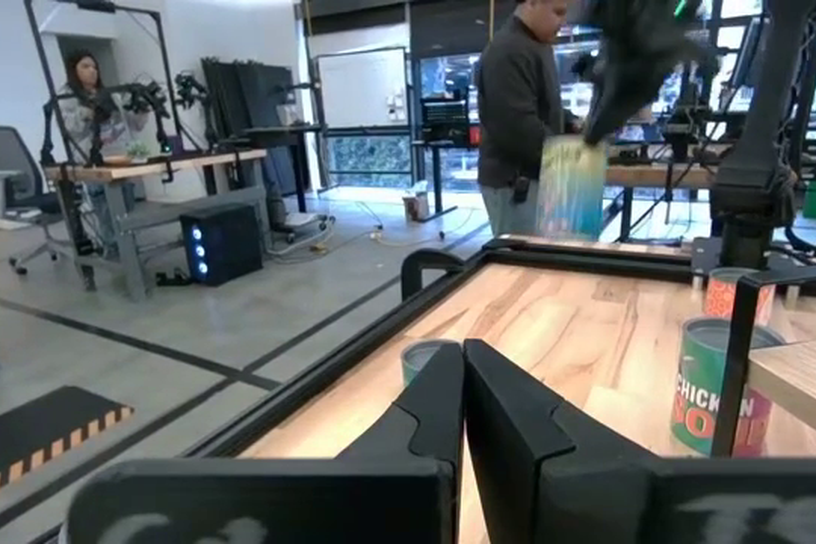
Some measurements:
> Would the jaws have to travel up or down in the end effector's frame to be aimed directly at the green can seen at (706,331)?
Down
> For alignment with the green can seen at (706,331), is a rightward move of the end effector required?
Yes
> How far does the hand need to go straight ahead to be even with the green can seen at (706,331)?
235 millimeters
